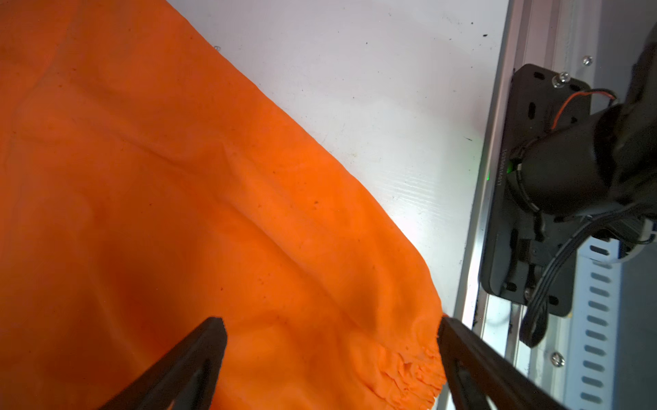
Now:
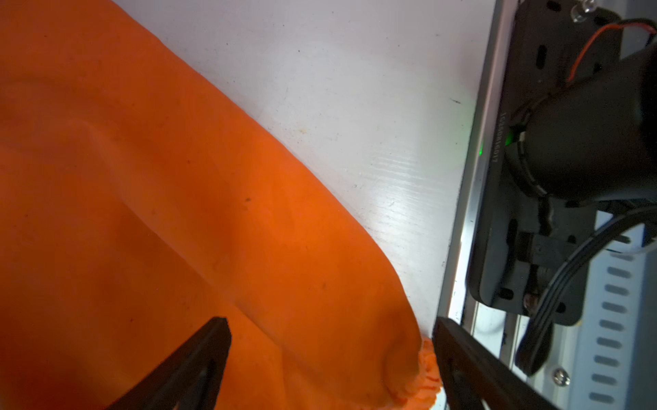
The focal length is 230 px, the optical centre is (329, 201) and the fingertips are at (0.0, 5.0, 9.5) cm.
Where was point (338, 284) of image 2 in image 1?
[383, 267]
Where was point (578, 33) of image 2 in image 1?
[558, 96]
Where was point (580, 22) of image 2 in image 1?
[559, 87]
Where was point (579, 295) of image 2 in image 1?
[568, 293]
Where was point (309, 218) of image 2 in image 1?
[358, 219]
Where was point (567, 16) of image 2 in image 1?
[549, 83]
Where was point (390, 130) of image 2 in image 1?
[420, 157]
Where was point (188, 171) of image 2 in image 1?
[271, 179]
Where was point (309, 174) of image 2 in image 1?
[359, 186]
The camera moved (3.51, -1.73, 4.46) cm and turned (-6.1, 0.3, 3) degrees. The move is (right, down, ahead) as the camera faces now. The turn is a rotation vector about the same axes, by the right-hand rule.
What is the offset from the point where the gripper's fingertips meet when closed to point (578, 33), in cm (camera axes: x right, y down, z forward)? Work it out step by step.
In image 1: (558, 96)
Lens distortion: small, but non-square pixels can throw off triangulation
Depth by eye: about 15.3 cm
Right of the camera: about 16.7 cm
Down from the camera: about -10.5 cm
Offset = (right, down, depth) - fingertips = (16.7, -10.5, 15.3) - (0.0, 5.0, 9.5) = (16.7, -15.5, 5.8) cm
Would closing now pinch that exact spot? no
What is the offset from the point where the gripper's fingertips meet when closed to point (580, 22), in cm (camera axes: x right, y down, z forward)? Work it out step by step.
In image 1: (559, 87)
Lens distortion: small, but non-square pixels can throw off triangulation
Depth by eye: about 15.3 cm
Right of the camera: about 16.8 cm
Down from the camera: about -11.3 cm
Offset = (right, down, depth) - fingertips = (16.8, -11.3, 15.3) - (0.0, 5.0, 9.5) = (16.8, -16.3, 5.8) cm
Would closing now pinch that exact spot? no
